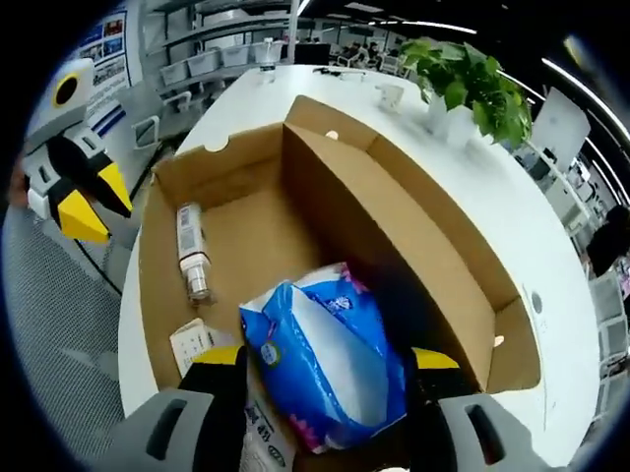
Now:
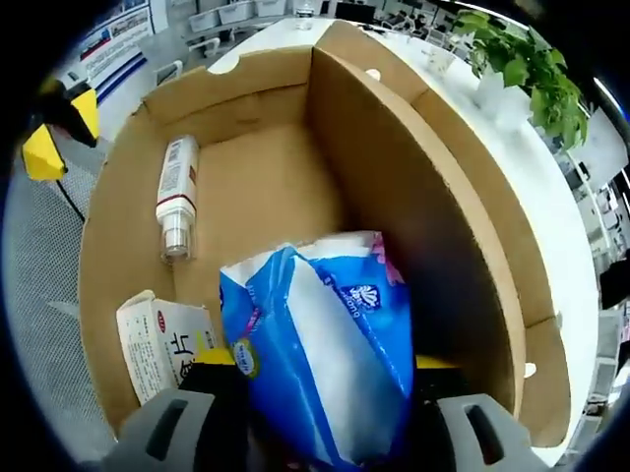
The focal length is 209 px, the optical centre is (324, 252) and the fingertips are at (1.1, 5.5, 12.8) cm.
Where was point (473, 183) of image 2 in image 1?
[424, 208]
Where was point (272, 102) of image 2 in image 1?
[255, 169]
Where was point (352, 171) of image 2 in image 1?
[323, 221]
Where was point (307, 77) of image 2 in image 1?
[280, 148]
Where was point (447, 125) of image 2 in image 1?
[397, 164]
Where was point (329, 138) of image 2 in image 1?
[303, 196]
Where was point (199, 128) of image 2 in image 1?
[199, 195]
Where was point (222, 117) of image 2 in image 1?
[218, 185]
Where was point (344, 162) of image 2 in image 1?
[316, 214]
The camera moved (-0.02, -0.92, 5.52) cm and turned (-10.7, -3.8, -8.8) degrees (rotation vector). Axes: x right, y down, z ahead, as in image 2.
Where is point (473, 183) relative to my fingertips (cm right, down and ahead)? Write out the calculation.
Match in image 1: (424, 208)
Lens distortion: too large to triangulate
Depth ≈ 16.6 cm
Right of the camera ≈ 15.4 cm
Down from the camera ≈ -7.2 cm
Offset = (right, down, depth) - fingertips = (15.4, -7.2, 16.6) - (1.1, 5.5, 12.8) = (14.3, -12.7, 3.8) cm
Would closing now pinch that exact spot? no
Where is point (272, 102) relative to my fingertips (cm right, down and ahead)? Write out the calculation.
Match in image 1: (255, 169)
Lens distortion: too large to triangulate
Depth ≈ 15.4 cm
Right of the camera ≈ -4.9 cm
Down from the camera ≈ -14.1 cm
Offset = (right, down, depth) - fingertips = (-4.9, -14.1, 15.4) - (1.1, 5.5, 12.8) = (-6.0, -19.6, 2.6) cm
Would closing now pinch that exact spot? no
